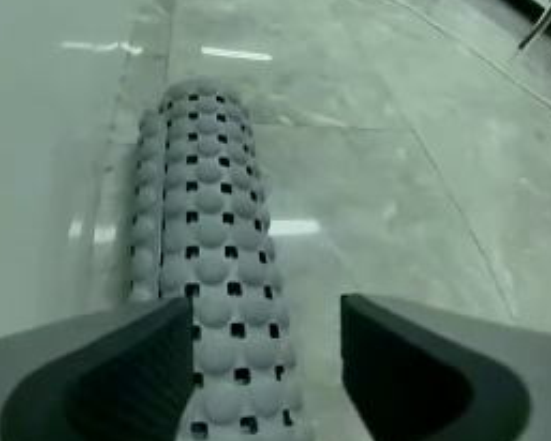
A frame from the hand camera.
<question>Please report the distance between the lens and the point at x=526, y=193.</question>
<answer>50.1cm</answer>
<question>Do you have the bath mat in sight?</question>
<answer>Yes</answer>
<question>Tell me which of the point at x=166, y=223 and the point at x=341, y=80 sits nearer to the lens.</question>
<answer>The point at x=166, y=223</answer>
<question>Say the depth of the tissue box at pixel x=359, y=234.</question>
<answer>No tissue box in view</answer>
